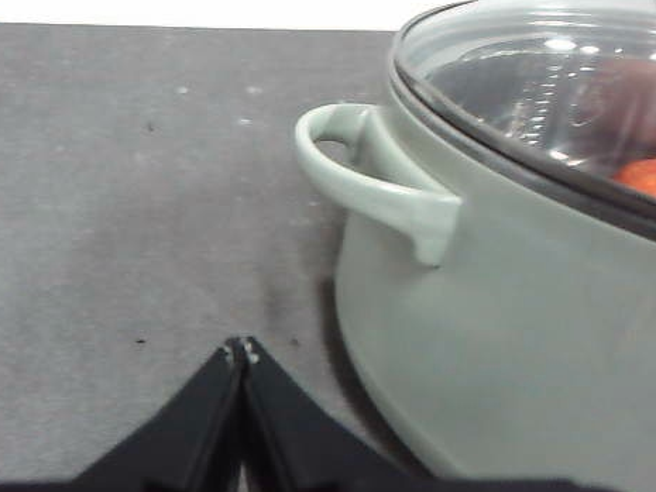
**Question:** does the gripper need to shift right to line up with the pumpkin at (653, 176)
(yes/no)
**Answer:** yes

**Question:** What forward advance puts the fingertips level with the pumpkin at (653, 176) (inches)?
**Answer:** Estimated 4.7 inches.

